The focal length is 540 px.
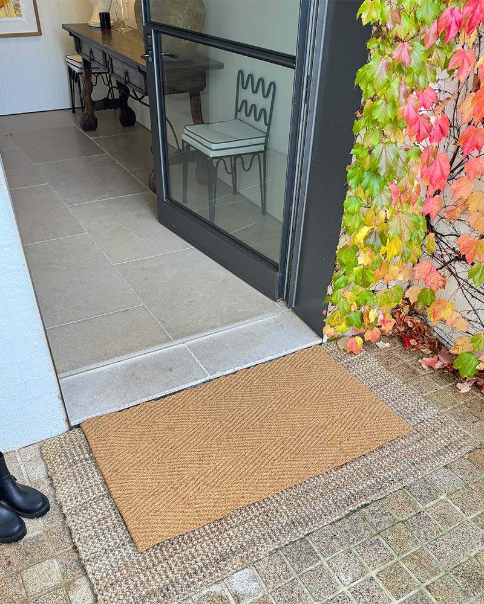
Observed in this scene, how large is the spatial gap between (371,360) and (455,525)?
28.6 inches

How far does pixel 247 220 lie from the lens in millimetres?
2436

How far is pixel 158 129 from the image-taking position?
270cm

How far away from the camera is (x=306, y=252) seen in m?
2.14

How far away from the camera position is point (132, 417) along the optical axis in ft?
5.91

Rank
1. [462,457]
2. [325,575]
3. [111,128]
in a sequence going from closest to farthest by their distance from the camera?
[325,575] < [462,457] < [111,128]

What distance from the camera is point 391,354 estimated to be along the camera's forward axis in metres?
2.14

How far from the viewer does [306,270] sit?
2176 mm

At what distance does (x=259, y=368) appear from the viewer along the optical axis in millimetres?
2029

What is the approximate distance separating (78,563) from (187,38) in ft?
6.69

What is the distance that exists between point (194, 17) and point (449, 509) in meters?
2.09

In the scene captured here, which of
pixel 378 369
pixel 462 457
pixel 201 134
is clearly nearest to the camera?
pixel 462 457

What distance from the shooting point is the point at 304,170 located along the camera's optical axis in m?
2.02

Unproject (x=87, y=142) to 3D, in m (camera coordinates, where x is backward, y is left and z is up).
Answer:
(-4.18, 1.20, 1.24)

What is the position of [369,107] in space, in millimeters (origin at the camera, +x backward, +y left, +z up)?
(-1651, -391, 598)

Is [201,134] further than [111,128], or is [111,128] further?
[111,128]

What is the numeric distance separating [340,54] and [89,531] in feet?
5.31

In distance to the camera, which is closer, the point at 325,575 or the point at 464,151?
the point at 325,575

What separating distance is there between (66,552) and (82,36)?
3575mm

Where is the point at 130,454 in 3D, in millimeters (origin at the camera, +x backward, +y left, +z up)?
(-1672, 347, -475)

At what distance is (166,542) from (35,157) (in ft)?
10.5

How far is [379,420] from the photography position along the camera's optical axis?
1827mm

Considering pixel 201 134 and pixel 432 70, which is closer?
pixel 432 70
